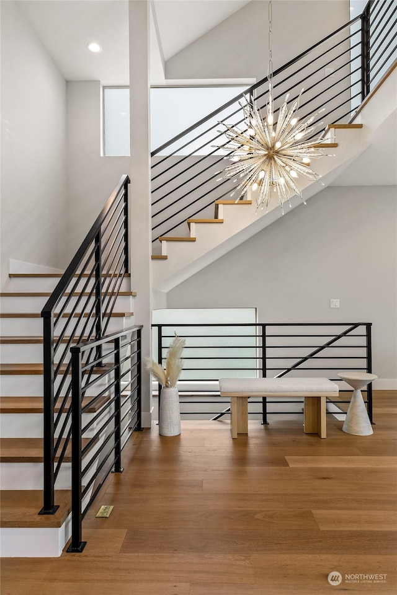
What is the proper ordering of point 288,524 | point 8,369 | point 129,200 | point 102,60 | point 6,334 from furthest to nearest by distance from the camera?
point 102,60 > point 129,200 > point 6,334 > point 8,369 > point 288,524

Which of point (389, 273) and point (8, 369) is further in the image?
point (389, 273)

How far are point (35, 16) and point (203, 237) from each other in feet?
8.64

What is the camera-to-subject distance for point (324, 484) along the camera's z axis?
223cm

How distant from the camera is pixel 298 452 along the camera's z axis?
2729 mm

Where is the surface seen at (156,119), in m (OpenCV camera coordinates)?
(-0.54, -2.27, 4.94)

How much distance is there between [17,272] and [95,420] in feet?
6.24

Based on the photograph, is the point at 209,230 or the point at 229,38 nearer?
the point at 209,230

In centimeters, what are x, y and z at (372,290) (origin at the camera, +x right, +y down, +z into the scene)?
(222, -8, 495)

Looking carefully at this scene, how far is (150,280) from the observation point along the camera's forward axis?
3.48 meters

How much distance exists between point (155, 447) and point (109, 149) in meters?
3.67

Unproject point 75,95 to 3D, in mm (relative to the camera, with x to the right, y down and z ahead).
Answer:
(-1497, -2463, 4723)

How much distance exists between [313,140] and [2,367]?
308cm

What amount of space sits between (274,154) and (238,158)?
0.81 ft

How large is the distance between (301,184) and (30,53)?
2916 mm

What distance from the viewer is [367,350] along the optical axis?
3.42 m

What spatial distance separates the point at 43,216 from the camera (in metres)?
4.07

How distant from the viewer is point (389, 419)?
3.52 metres

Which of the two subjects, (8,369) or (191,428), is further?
(191,428)

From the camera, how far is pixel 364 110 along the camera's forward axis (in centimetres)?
368

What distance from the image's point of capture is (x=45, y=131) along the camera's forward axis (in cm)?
411

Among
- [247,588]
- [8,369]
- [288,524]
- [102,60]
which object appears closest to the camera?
[247,588]

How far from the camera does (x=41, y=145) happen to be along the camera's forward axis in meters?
4.01
